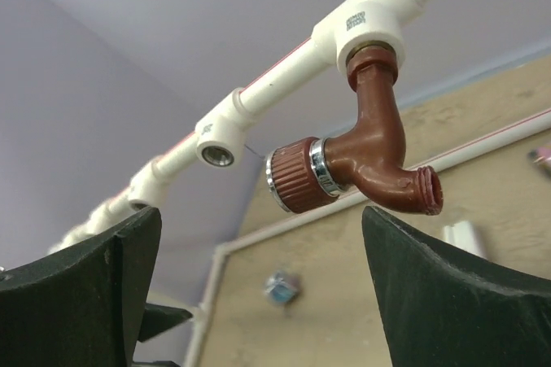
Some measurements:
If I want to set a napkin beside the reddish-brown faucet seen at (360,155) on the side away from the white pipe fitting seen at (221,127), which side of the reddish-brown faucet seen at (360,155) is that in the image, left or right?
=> right
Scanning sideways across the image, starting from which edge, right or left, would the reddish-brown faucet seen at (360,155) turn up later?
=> left
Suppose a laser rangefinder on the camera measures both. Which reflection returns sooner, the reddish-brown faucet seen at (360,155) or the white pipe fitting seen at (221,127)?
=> the reddish-brown faucet
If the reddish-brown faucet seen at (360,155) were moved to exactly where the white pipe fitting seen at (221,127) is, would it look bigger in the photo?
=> no
